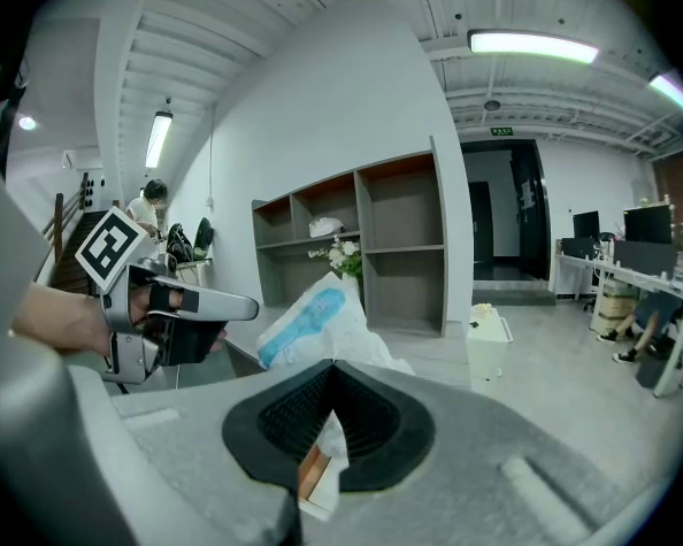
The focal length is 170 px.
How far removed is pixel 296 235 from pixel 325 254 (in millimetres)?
170

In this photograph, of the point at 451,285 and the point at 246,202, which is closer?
the point at 451,285

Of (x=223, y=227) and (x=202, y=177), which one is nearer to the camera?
(x=223, y=227)

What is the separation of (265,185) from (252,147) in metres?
0.373

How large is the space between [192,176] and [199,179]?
1.265 feet

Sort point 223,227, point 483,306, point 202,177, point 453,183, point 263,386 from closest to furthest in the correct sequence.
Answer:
point 263,386 < point 453,183 < point 483,306 < point 223,227 < point 202,177

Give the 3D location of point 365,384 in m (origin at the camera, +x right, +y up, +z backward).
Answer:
(0.012, -0.054, -0.075)

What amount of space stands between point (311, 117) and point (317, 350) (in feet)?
3.432

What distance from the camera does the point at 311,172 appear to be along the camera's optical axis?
0.768m

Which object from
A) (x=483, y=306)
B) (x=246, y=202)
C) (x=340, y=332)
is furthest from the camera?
(x=246, y=202)

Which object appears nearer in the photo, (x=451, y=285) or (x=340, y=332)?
(x=340, y=332)

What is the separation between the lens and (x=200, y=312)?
0.423 ft

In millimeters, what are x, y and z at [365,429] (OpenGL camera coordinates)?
(13, -82, -72)

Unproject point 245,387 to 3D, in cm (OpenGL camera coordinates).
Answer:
(-4.3, -5.2, -6.3)

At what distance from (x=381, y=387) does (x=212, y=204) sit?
202.4cm

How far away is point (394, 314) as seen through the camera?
663mm

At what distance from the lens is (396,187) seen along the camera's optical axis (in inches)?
22.86

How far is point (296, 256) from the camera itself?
900 mm

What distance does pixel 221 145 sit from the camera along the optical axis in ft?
4.049

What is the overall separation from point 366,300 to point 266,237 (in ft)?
2.227

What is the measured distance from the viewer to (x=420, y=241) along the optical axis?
574mm

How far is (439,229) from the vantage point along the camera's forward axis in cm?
53.1

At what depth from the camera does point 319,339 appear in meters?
0.121
